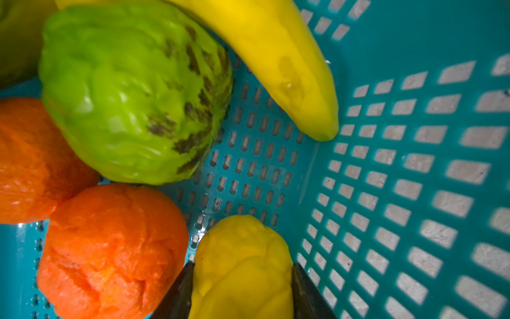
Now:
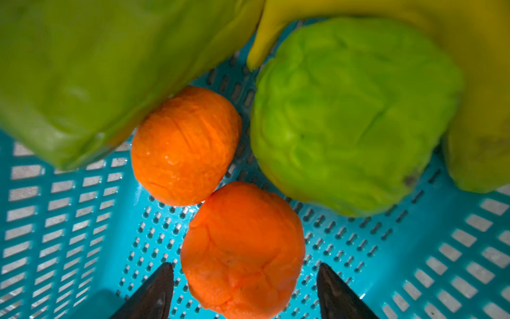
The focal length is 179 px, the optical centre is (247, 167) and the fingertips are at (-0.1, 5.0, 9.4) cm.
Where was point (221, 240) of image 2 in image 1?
[59, 246]
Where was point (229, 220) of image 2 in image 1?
[67, 221]
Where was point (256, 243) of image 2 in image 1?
[91, 239]
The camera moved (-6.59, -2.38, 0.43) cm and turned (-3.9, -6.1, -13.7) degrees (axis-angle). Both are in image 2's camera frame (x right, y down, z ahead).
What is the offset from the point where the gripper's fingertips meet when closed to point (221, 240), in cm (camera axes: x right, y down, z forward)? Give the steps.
In image 1: (59, 246)
Lens distortion: small
Corrected for the turn = (59, 246) rotated by (3.9, 6.1, 13.7) degrees = (88, 186)
Parallax in x = 88 - 221 = -133 px
Pixels from centre = 88 - 247 = -159 px
Depth = (focal length * move right - pixels from centre * move ahead) / parallax = (179 * (-6.59) - (-159) * 0.43) / (-133) = (-1179.61 - (-68.37)) / (-133) = -1111.24 / (-133) = 8.4 cm
Right of the camera: about -1.2 cm
Down from the camera: about 3.2 cm
From the fingertips = (right, down, depth) - fingertips = (-1.2, 3.2, 8.4) - (-0.1, 5.0, 9.4) = (-1.1, -1.8, -1.0) cm
Would closing now pinch that exact spot? no
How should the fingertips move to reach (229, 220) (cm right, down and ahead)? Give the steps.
In image 1: (67, 221)
Lens distortion: small
Corrected for the turn = (67, 221) rotated by (3.9, 6.1, 13.7) degrees = (98, 166)
Parallax in x = 98 - 229 = -131 px
Pixels from centre = 98 - 247 = -149 px
Depth = (focal length * move right - pixels from centre * move ahead) / parallax = (179 * (-6.59) - (-149) * 0.43) / (-131) = (-1179.61 - (-64.07)) / (-131) = -1115.54 / (-131) = 8.5 cm
Right of the camera = (x - centre x) * depth / focal length = (229 - 247) * 8.5 / 179 = -0.9 cm
Down from the camera = (y - centre y) * depth / focal length = (220 - 167) * 8.5 / 179 = 2.5 cm
From the fingertips = (right, down, depth) - fingertips = (-0.9, 2.5, 8.5) - (-0.1, 5.0, 9.4) = (-0.8, -2.5, -0.9) cm
Would closing now pinch that exact spot? no
